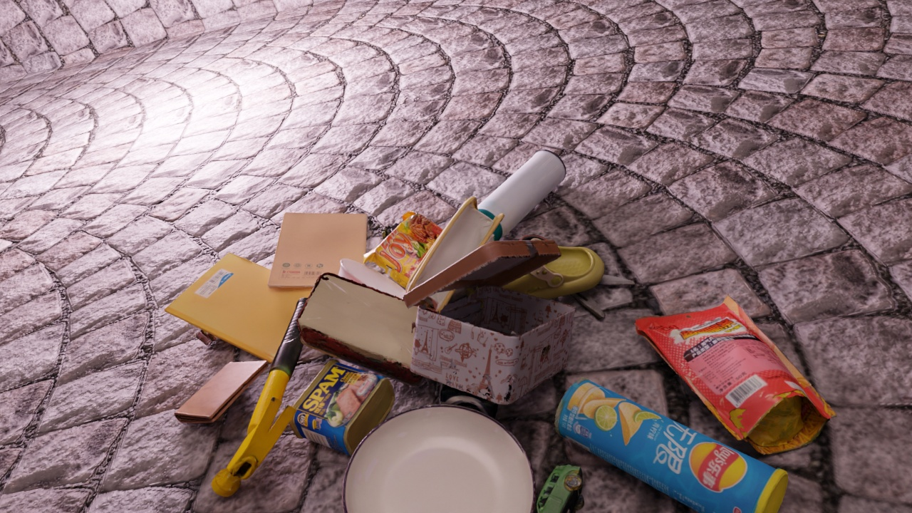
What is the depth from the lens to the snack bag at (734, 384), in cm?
71.8
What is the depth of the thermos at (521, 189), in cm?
105.7
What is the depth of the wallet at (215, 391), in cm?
84.5
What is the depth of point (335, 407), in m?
0.76
